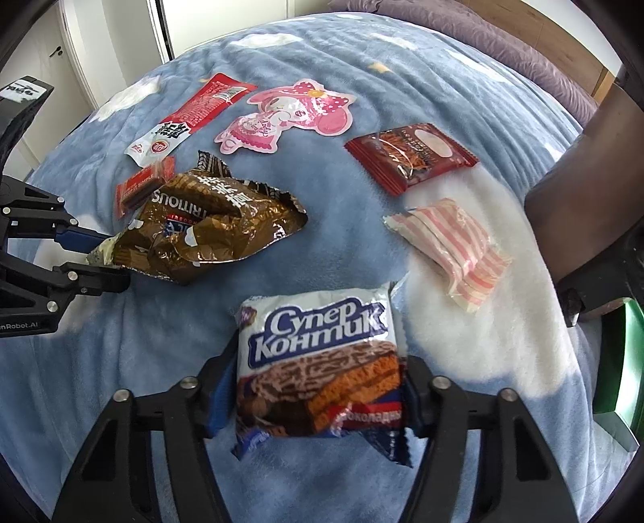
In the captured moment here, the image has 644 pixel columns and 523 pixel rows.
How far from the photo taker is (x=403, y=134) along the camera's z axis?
15.4 cm

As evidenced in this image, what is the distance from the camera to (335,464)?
0.084 m

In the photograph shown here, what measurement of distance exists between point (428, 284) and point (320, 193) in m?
0.077

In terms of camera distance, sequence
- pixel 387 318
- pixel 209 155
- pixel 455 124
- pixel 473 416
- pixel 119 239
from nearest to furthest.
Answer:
pixel 473 416, pixel 387 318, pixel 119 239, pixel 209 155, pixel 455 124

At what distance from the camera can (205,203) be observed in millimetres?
110

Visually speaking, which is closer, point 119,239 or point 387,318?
point 387,318

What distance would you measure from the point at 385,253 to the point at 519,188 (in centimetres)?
16.1

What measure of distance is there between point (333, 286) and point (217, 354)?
2.55 inches

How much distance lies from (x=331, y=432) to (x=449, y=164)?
0.554 ft

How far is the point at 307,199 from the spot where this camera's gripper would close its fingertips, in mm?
76

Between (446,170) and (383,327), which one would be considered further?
(446,170)

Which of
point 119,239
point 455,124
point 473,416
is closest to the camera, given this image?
point 473,416

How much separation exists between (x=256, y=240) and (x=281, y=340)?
0.176 feet

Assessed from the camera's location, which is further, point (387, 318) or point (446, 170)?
point (446, 170)

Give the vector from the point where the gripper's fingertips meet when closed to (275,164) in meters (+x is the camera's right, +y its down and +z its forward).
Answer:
(-0.026, -0.104, 0.019)

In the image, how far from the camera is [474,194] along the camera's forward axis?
0.138 m

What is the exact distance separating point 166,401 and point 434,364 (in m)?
0.113

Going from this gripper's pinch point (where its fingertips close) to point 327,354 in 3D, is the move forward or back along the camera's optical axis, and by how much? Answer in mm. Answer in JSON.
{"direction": "back", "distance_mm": 48}

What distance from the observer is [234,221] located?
110 mm

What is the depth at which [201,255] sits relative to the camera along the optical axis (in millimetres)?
110

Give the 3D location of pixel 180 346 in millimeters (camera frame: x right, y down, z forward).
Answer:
(-67, 39, 108)

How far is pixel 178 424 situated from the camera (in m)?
0.053

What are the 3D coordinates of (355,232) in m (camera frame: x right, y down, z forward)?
(0.021, -0.019, 0.127)

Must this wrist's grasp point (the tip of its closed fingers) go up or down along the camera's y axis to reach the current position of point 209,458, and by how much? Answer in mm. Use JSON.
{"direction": "down", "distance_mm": 53}

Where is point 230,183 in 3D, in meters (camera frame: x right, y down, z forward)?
(-0.044, -0.045, 0.118)

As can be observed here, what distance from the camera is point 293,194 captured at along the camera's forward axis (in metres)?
0.137

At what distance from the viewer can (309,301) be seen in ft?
0.318
